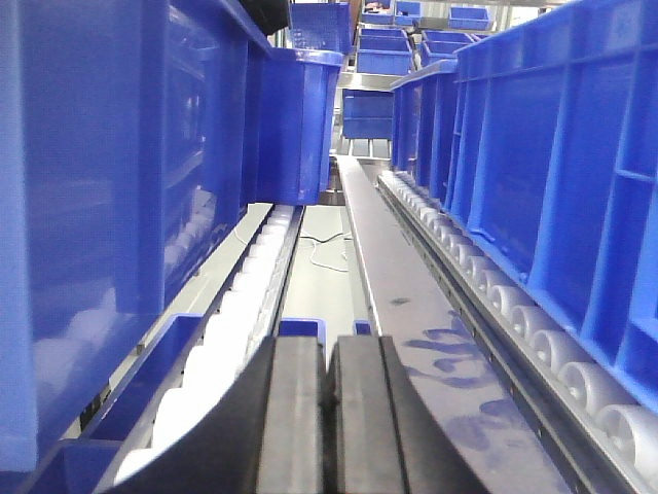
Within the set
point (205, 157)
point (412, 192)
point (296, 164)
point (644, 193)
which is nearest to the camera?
point (644, 193)

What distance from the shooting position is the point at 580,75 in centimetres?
26.2

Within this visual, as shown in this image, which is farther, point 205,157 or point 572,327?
point 205,157

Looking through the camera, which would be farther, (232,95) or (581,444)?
(232,95)

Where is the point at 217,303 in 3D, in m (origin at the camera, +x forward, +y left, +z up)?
(0.358, 0.070, -0.055)

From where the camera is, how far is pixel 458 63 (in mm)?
497

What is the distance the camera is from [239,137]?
17.54 inches

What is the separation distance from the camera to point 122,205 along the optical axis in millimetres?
214

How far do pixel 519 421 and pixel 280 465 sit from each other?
0.17 m

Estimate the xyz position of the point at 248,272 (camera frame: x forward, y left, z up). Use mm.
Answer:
(423, 57, -40)

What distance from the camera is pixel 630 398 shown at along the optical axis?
8.90 inches

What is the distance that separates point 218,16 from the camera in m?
0.31

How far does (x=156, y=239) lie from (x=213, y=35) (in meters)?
0.15

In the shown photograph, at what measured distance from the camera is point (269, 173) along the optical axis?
23.25 inches

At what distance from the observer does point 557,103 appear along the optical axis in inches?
11.57

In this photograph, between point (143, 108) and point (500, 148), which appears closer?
point (143, 108)

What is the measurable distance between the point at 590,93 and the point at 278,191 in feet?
1.29

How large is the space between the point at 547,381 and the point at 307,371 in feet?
0.72

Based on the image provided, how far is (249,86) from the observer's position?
1.639ft

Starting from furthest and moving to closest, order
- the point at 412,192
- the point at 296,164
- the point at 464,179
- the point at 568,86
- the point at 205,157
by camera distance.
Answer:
the point at 412,192
the point at 296,164
the point at 464,179
the point at 205,157
the point at 568,86

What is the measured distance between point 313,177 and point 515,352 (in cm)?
33.6

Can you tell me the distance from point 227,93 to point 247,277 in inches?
5.64

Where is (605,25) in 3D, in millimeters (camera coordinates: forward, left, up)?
(238, -134, 93)
